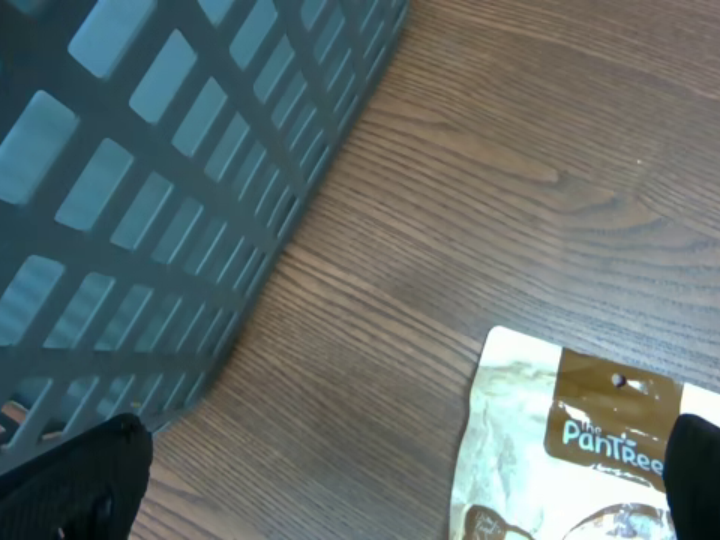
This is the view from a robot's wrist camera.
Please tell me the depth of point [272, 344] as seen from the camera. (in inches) 12.4
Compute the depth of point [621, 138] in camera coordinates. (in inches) 11.9
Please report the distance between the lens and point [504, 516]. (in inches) 10.0
